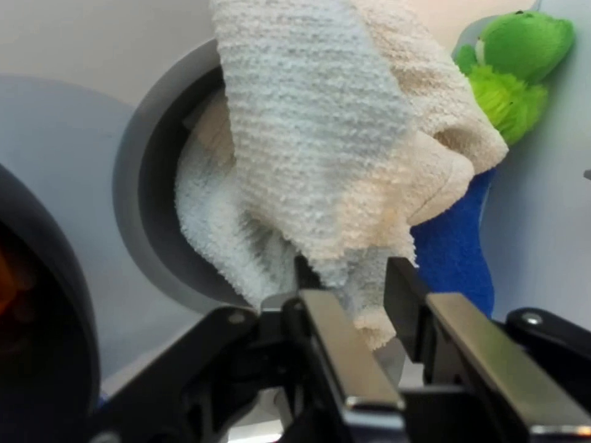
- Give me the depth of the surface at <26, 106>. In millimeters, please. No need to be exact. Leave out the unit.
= 180
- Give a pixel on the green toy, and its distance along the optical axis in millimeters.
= <516, 61>, 202 mm
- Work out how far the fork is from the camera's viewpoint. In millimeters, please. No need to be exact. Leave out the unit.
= No fork in view.
